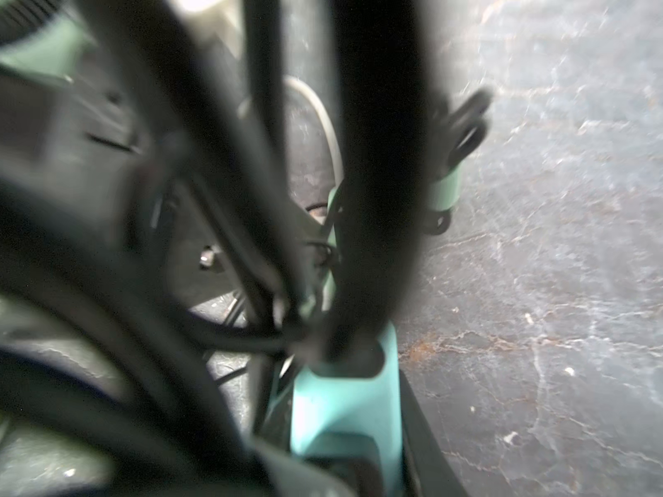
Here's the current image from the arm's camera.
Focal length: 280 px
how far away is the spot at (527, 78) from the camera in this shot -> 0.236 m.
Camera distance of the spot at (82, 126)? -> 0.069 m.
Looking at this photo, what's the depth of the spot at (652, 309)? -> 0.155 m.
